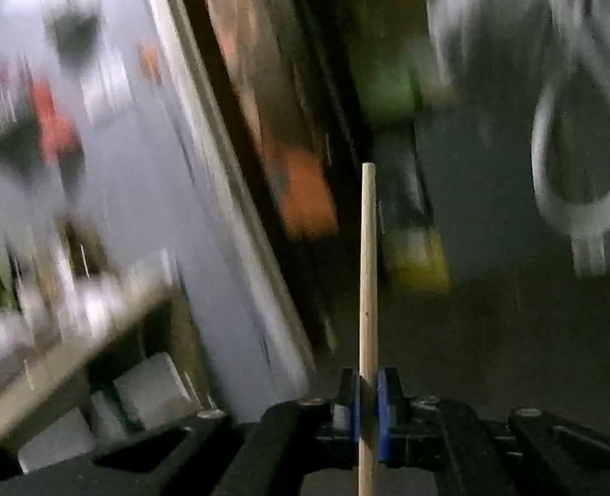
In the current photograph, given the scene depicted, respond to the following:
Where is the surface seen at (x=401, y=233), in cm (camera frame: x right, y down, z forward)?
(38.2, -5.7, 182.4)

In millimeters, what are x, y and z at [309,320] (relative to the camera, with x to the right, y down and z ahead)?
(9, 194, 1233)

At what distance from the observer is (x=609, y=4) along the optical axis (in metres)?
0.544

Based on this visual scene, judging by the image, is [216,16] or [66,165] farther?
[216,16]

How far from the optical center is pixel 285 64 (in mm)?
1688

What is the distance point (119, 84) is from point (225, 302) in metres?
0.620

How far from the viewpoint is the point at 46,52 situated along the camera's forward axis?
1.111 meters

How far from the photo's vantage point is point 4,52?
1.183 meters

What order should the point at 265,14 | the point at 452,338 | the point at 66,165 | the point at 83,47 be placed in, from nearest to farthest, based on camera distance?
the point at 452,338, the point at 83,47, the point at 66,165, the point at 265,14

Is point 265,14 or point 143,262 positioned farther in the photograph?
point 265,14

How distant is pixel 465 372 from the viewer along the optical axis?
1.480ft

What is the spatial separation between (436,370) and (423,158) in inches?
33.54

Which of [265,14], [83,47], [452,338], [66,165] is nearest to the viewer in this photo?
[452,338]

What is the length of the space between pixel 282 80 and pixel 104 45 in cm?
82.4

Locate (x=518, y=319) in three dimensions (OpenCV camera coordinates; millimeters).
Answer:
(249, 83, 500)

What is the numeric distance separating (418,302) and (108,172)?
924mm

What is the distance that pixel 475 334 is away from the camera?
0.507 meters

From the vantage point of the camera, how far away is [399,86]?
1917 mm

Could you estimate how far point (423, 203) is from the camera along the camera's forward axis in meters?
1.810

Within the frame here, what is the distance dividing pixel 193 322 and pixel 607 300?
3.448 feet

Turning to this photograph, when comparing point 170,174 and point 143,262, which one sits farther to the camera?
point 143,262

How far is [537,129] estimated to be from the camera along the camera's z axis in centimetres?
61.0

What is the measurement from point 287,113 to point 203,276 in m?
0.857
